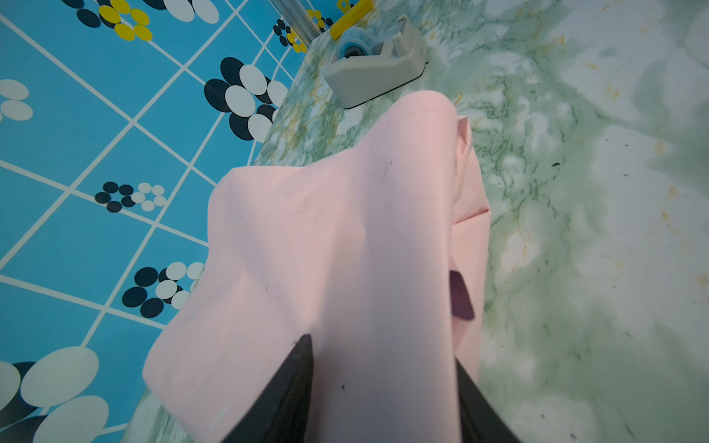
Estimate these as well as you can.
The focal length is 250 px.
Q1. What's the range from the camera to the tape dispenser at pixel (377, 65)?
A1. about 27.1 cm

Q2. Estimate depth: point (90, 74).
A2. about 32.2 cm

Q3. how far apart point (140, 249) and the tape dispenser at pixel (377, 65)
A3. about 38.9 cm

Q4. What's the camera depth reading for point (654, 227)?
A4. about 11.3 cm

Q5. Between point (444, 83) and point (149, 260), what's the distance?
A5. about 43.9 cm

Q6. What is the Euclidean distance between point (654, 227) and point (253, 330)?
A6. about 19.5 cm

